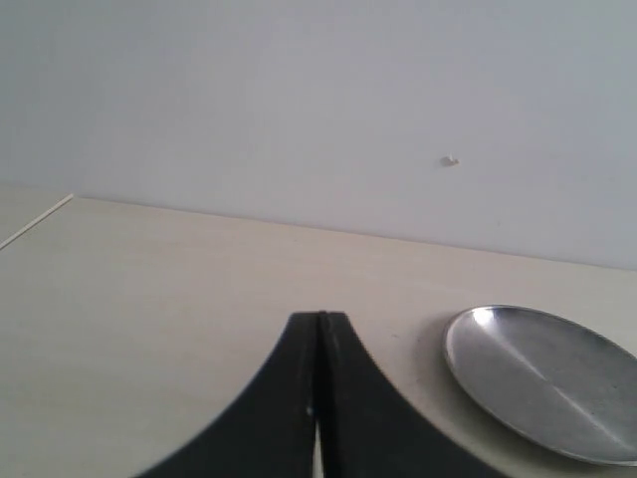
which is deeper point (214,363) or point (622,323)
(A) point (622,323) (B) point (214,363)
(A) point (622,323)
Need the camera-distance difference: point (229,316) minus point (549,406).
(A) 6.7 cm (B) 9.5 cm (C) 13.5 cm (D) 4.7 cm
(A) 6.7 cm
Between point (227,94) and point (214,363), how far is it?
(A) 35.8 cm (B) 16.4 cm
(A) 35.8 cm
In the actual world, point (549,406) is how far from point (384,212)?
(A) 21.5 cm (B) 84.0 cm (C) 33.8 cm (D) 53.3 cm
(C) 33.8 cm
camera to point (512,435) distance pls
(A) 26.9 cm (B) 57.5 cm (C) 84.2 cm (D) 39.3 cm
(D) 39.3 cm
